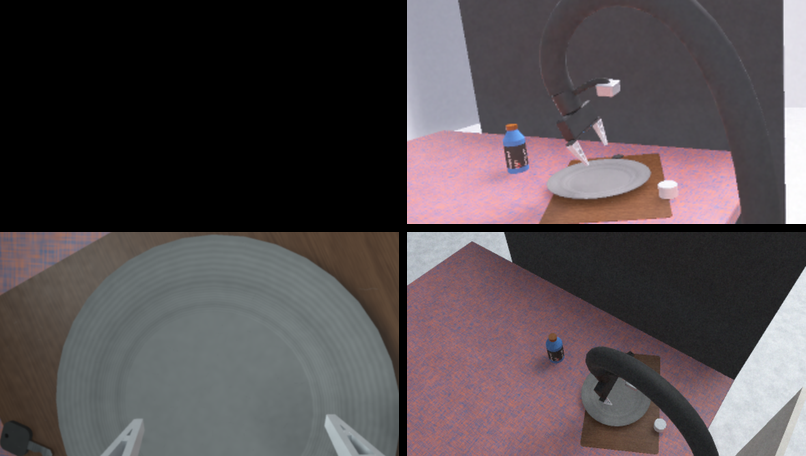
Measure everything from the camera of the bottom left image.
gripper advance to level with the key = 8.7 cm
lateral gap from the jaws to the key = 17.5 cm left
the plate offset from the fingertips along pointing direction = 7.5 cm
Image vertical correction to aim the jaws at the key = down
